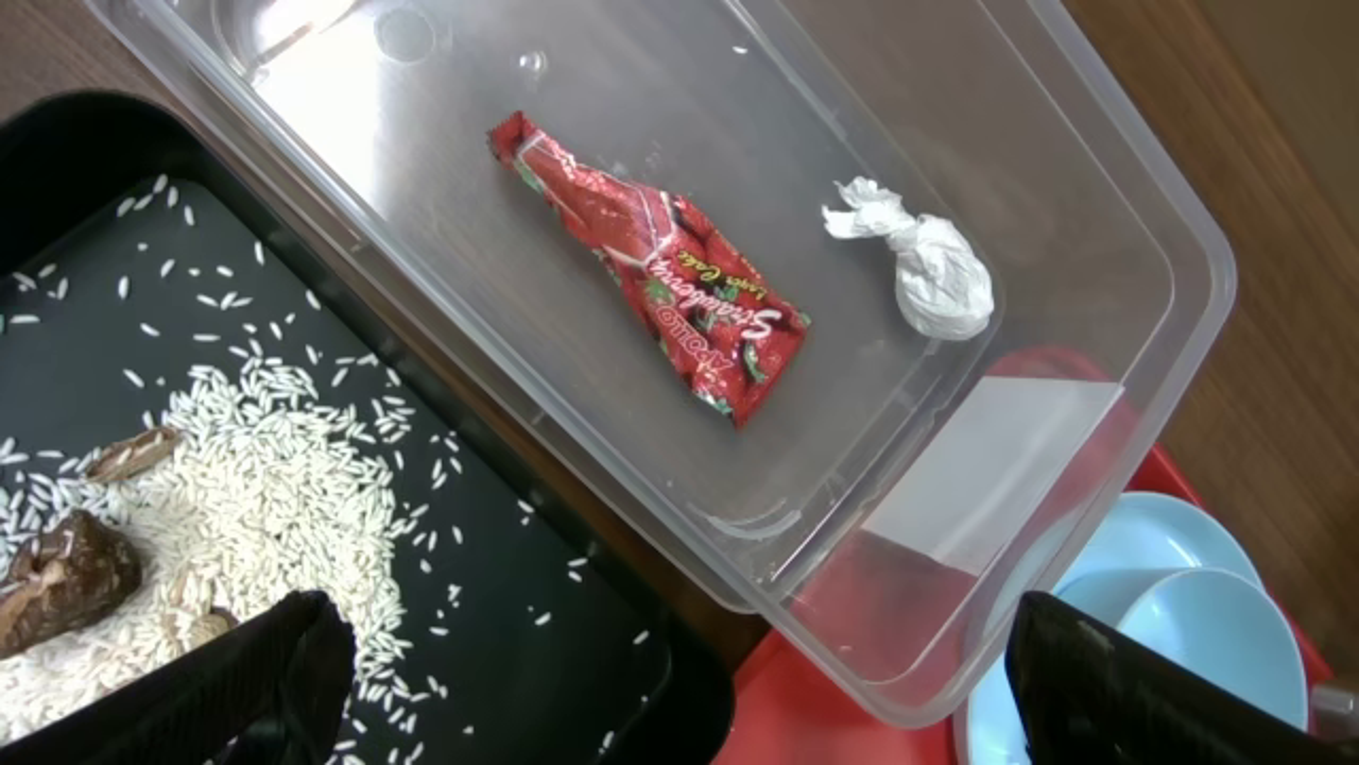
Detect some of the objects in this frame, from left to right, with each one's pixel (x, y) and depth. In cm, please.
1. brown dried leaf: [126, 460]; 21.0 cm
2. black tray: [544, 647]; 24.7 cm
3. red candy wrapper: [723, 328]; 26.0 cm
4. clear plastic container: [892, 500]; 25.9 cm
5. crumpled white tissue: [943, 292]; 26.8 cm
6. light blue plate: [1143, 530]; 32.5 cm
7. light blue cup: [1217, 625]; 33.0 cm

